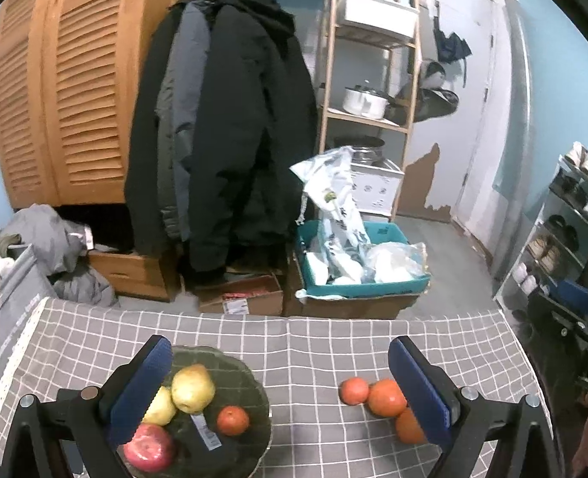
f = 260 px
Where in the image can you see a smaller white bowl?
Not visible
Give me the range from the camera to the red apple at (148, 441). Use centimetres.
21.3
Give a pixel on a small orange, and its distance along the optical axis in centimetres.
(233, 420), 27.7 cm
